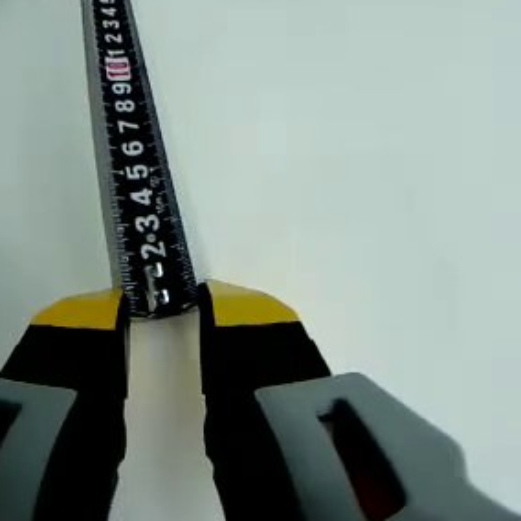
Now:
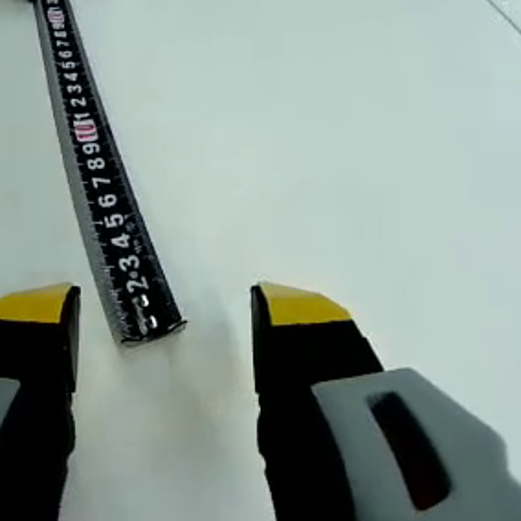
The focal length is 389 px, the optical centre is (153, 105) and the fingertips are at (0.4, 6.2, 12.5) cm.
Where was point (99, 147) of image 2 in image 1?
[131, 88]
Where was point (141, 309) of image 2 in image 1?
[153, 280]
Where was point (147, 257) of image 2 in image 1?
[169, 219]
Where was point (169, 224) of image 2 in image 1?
[197, 181]
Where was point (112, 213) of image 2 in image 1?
[136, 164]
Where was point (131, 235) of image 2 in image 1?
[154, 192]
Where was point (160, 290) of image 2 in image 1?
[178, 260]
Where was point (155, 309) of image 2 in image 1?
[169, 281]
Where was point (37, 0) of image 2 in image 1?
out of view
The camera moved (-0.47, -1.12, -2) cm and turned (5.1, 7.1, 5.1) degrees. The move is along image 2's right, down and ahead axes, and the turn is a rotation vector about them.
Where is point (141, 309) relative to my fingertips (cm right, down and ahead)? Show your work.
Same point in image 1: (153, 280)
Lens distortion: too large to triangulate
Depth by eye ~ 13.1 cm
Right of the camera ~ -0.4 cm
Down from the camera ~ 7.6 cm
From the fingertips = (right, down, depth) - fingertips = (-0.4, 7.6, 13.1) - (0.4, 6.2, 12.5) = (-0.8, 1.4, 0.6) cm
If I closed now, would that point be between the fingertips? maybe
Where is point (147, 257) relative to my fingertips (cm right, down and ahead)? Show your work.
Same point in image 1: (169, 219)
Lens distortion: small
Corrected for the turn = (169, 219) rotated by (-5.1, -7.1, -5.1) degrees = (132, 258)
Disparity in x = 132 - 147 = -15 px
Pixels from centre = 132 - 153 = -21 px
Depth = (focal length * move right - pixels from centre * move ahead) / disparity = (389 * (-0.47) - (-21) * (-2)) / (-15) = (-182.83 - 42) / (-15) = -224.83 / (-15) = 15.0 cm
Right of the camera ~ -0.2 cm
Down from the camera ~ 6.2 cm
From the fingertips = (right, down, depth) - fingertips = (-0.2, 6.2, 15.0) - (0.4, 6.2, 12.5) = (-0.6, 0.0, 2.5) cm
If I closed now, would that point be between the fingertips? no
